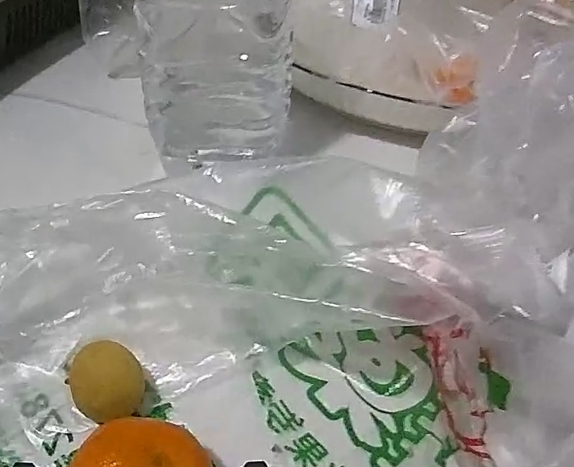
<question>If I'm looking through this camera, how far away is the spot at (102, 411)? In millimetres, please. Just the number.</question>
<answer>134</answer>
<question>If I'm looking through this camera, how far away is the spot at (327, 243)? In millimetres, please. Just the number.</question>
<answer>164</answer>
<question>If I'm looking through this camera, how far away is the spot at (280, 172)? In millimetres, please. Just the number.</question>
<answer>173</answer>
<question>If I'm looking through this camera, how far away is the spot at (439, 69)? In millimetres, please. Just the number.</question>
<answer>267</answer>
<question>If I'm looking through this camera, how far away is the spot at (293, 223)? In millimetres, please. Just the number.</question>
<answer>170</answer>
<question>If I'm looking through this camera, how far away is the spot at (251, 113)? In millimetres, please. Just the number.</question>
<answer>219</answer>
